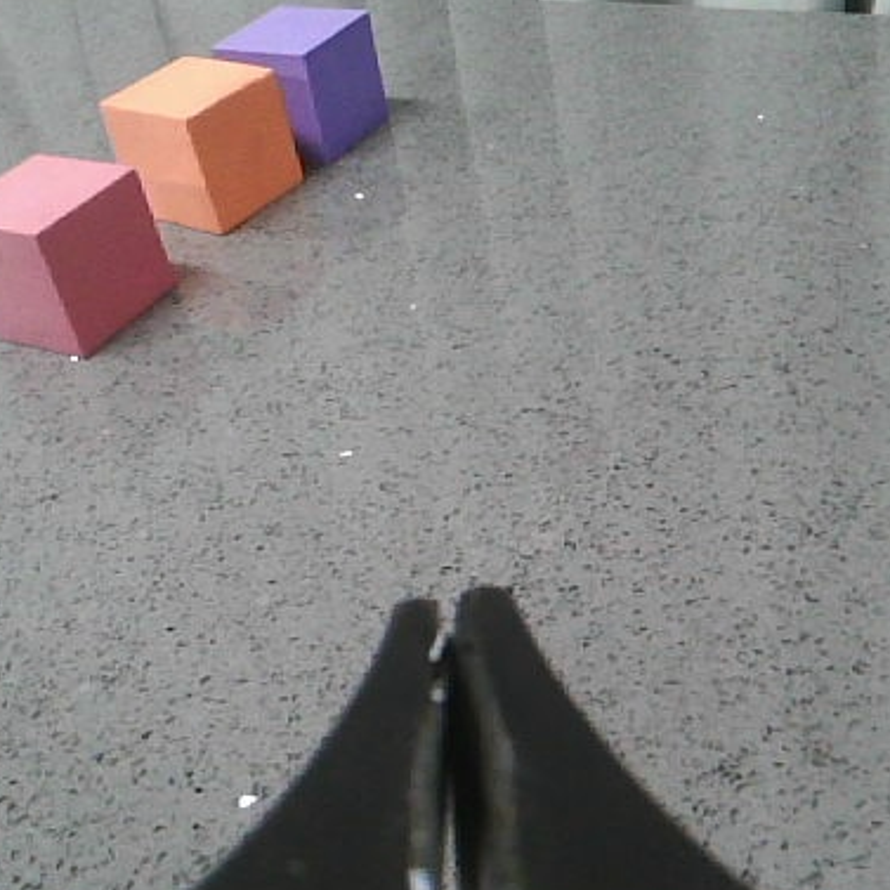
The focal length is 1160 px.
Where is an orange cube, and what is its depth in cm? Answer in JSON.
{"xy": [201, 126], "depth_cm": 52.8}
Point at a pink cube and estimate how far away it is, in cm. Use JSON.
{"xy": [55, 244], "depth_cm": 45.7}
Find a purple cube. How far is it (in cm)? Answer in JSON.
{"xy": [317, 48], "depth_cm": 57.3}
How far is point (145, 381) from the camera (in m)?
0.460
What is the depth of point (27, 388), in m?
0.470
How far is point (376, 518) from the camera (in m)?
0.376
